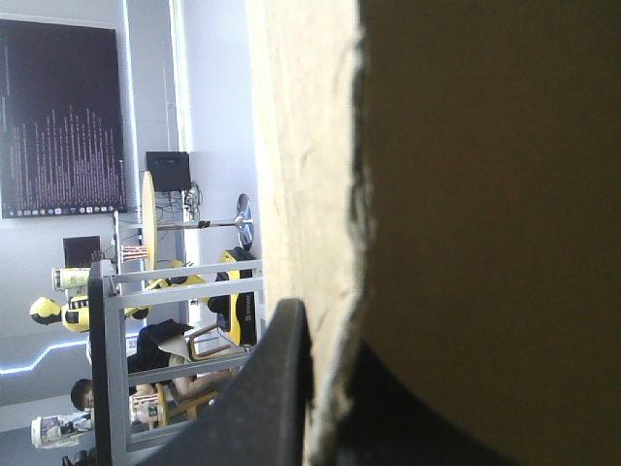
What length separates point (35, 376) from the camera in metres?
4.879

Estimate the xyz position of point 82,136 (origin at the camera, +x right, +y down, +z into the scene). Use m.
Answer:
(-2.484, -0.809, 5.372)

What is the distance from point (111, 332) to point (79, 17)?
182.56 inches

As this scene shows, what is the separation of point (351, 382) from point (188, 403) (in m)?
3.397

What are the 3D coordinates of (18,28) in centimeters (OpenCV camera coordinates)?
(-297.6, -187.0, 501.5)

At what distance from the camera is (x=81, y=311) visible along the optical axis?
2991 millimetres

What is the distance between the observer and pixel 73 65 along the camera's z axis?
5.271m

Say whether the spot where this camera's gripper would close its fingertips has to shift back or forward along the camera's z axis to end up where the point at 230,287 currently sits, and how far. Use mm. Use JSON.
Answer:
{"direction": "forward", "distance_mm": 1712}

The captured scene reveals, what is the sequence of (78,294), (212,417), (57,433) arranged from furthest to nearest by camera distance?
1. (78,294)
2. (57,433)
3. (212,417)

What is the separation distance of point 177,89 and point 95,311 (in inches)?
182.14

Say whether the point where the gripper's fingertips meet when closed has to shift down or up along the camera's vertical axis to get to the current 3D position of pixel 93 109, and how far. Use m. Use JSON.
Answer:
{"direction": "up", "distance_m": 1.151}

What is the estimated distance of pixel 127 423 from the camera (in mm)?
1782

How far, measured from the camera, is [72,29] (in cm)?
523.9

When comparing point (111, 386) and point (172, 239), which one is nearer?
point (111, 386)

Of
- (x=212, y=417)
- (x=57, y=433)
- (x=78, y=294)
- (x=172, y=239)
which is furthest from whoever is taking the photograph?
(x=172, y=239)

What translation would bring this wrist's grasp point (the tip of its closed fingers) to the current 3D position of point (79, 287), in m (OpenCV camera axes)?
(-1.163, 0.371, 2.351)

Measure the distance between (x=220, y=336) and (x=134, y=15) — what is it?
4058 millimetres

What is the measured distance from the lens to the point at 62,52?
5.211 m

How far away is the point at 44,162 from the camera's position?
517.9 cm

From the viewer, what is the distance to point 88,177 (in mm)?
5374

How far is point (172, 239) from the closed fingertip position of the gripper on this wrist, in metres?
5.080

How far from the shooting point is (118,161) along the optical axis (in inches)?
217.34

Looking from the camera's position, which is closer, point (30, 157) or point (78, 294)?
point (78, 294)

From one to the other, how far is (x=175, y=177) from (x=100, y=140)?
2.982ft

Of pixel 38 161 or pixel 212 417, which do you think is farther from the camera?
pixel 38 161

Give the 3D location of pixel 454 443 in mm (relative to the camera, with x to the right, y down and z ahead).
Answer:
(19, 30, 62)

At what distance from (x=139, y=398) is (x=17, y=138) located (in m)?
3.376
